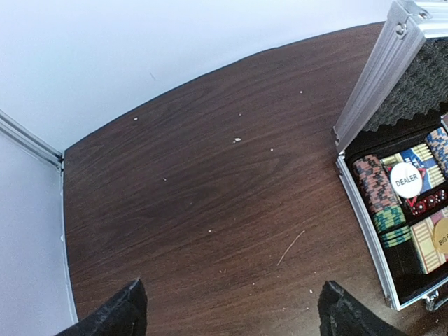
Along the gripper's pointing direction, how far is the fingertip plane from the white dealer button near (407, 180) in inches? Leave out the unit. -> 6.0
Is the white dealer button near (407, 180) to the gripper's left or to its right? -> right
